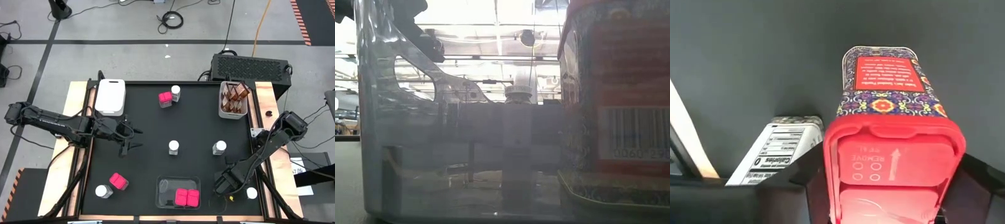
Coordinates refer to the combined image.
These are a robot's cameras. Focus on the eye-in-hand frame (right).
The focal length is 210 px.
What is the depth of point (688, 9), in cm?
12.1
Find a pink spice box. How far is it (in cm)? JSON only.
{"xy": [886, 121], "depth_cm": 6.3}
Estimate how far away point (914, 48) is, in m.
0.127
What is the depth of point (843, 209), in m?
0.080
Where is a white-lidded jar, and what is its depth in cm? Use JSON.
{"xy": [779, 154], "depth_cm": 12.6}
